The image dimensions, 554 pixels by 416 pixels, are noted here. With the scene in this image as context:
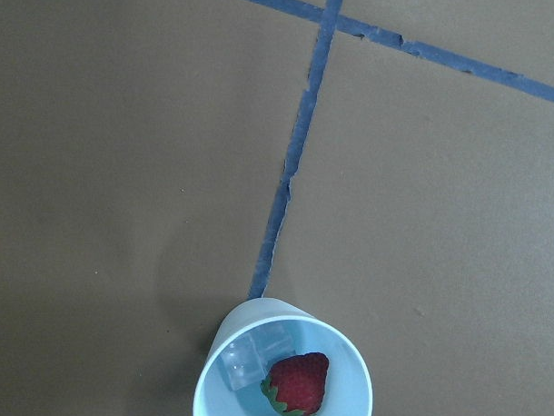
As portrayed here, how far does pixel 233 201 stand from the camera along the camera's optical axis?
0.841 ft

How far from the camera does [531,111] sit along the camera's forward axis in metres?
0.284

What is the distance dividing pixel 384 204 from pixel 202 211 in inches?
4.53

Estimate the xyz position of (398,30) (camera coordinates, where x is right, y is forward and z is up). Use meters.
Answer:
(0.077, 0.270, 0.113)

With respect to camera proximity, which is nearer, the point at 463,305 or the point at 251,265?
the point at 251,265

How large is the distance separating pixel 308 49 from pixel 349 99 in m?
0.040

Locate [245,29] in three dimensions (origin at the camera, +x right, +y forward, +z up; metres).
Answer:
(-0.019, 0.256, 0.108)

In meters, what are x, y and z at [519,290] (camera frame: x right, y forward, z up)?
(0.163, 0.285, -0.055)

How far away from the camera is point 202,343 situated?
254 millimetres

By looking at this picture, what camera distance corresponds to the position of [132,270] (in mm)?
248

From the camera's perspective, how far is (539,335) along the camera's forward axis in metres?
0.287

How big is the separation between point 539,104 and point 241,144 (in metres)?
0.203

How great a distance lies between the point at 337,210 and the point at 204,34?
13.3cm

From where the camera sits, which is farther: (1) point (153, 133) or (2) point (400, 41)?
(2) point (400, 41)

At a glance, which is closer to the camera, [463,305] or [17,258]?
[17,258]

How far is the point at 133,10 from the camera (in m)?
0.247

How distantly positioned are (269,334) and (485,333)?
0.480ft

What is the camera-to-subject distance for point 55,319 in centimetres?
24.2

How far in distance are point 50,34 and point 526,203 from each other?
0.315 m

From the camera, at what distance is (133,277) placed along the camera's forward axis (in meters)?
0.248

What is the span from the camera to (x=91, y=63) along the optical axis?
243 mm
